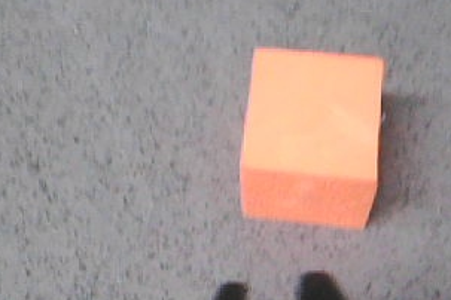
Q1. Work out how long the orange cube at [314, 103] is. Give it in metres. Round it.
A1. 0.08 metres.

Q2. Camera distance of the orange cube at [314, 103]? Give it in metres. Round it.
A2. 0.32 metres.

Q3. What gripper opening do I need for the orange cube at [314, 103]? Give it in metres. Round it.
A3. 0.06 metres.

